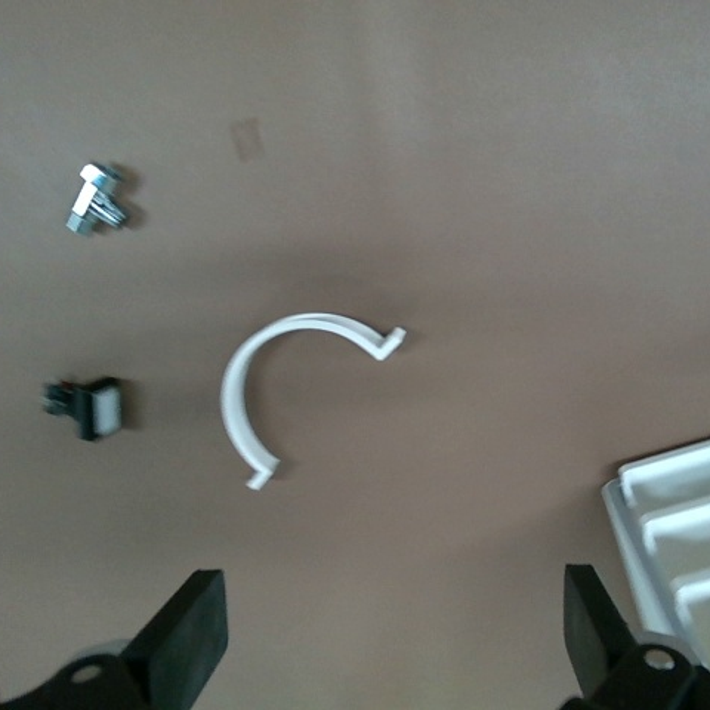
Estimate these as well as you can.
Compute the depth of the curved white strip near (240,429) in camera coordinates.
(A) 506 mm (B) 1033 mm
(A) 506 mm
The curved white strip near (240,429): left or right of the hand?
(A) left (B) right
(A) left
